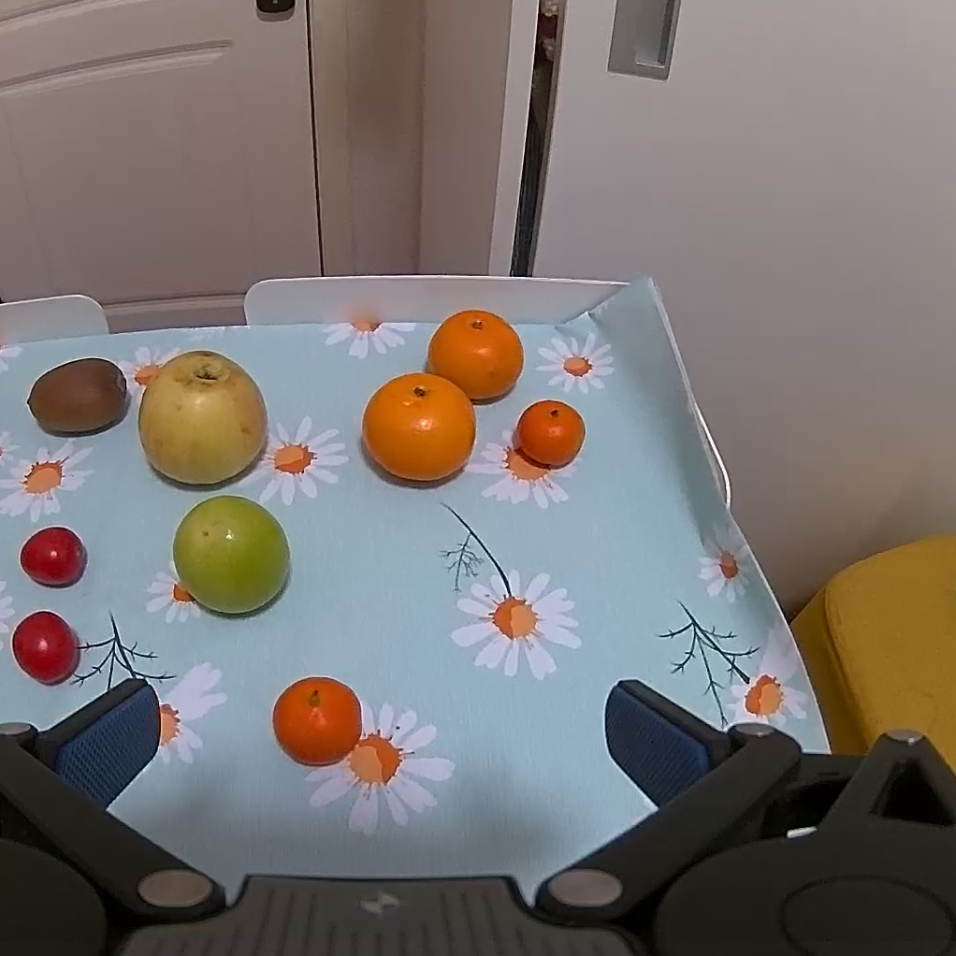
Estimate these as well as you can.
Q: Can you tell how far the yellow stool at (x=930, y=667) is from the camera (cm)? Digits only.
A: 63.5
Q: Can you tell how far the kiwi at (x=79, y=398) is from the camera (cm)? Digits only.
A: 39.6
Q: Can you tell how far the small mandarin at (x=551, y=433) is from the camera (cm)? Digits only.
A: 37.7
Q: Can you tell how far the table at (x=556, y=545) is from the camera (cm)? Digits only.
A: 35.8
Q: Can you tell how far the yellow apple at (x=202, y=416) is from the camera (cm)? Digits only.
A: 34.7
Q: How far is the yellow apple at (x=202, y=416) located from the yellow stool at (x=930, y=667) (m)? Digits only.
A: 0.845
